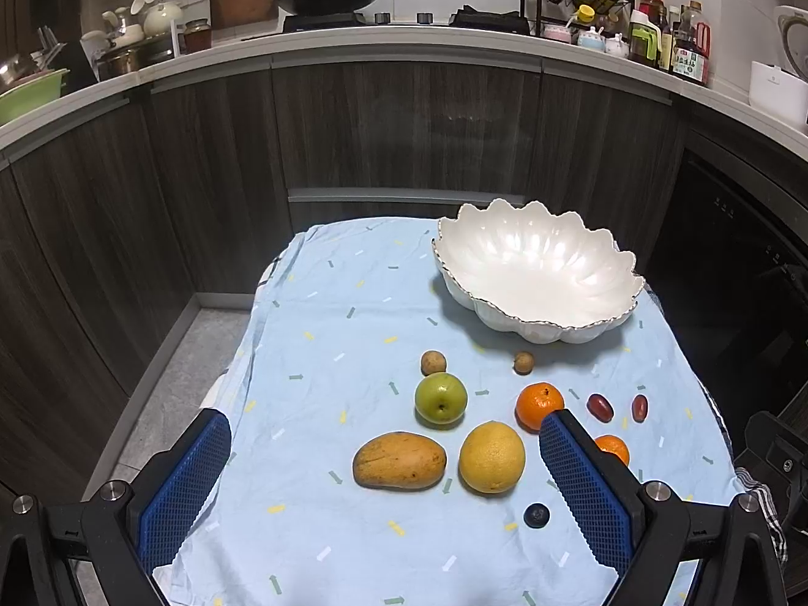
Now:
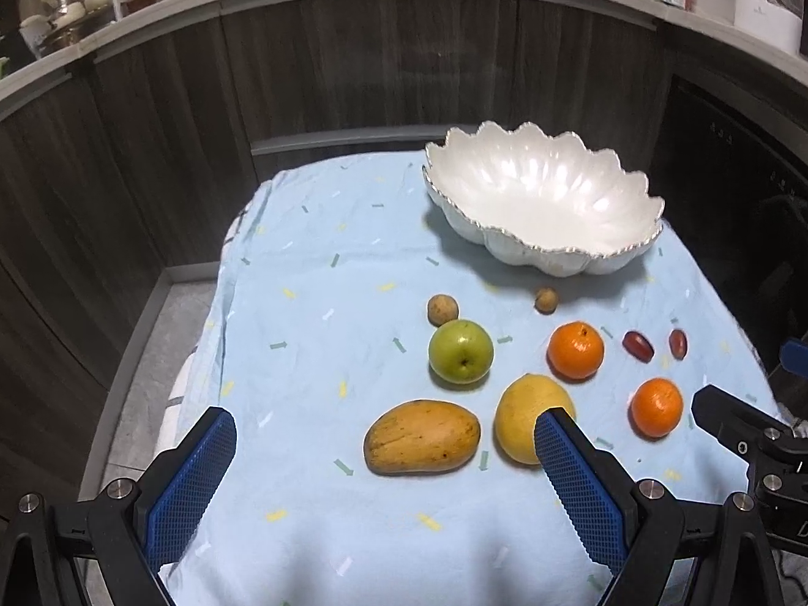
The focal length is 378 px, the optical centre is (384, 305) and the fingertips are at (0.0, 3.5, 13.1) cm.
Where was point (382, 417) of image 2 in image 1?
[370, 441]
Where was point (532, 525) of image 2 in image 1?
[480, 542]
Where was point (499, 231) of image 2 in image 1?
[486, 302]
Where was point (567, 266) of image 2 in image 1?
[542, 335]
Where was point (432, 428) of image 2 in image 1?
[407, 453]
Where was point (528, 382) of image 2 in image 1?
[488, 427]
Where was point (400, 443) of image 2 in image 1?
[381, 462]
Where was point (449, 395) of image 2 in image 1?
[426, 431]
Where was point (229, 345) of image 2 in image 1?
[255, 372]
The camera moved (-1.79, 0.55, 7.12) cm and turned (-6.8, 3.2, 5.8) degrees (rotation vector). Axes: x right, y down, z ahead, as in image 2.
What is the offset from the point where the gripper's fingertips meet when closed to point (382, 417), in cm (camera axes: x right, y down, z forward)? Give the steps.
Same point in image 1: (370, 441)
Lens distortion: too large to triangulate
Depth: about 24.3 cm
Right of the camera: about -0.2 cm
Down from the camera: about 7.4 cm
From the fingertips = (right, down, depth) - fingertips = (-0.2, 7.4, 24.3) - (0.0, 3.5, 13.1) = (-0.2, 3.9, 11.2) cm
Between the fingers? no
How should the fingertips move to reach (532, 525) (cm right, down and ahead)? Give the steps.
Same point in image 1: (480, 542)
Lens distortion: too large to triangulate
Depth: about 20.0 cm
Right of the camera: about 9.6 cm
Down from the camera: about 14.2 cm
From the fingertips = (right, down, depth) - fingertips = (9.6, 14.2, 20.0) - (0.0, 3.5, 13.1) = (9.6, 10.7, 6.9) cm
Between the fingers? no
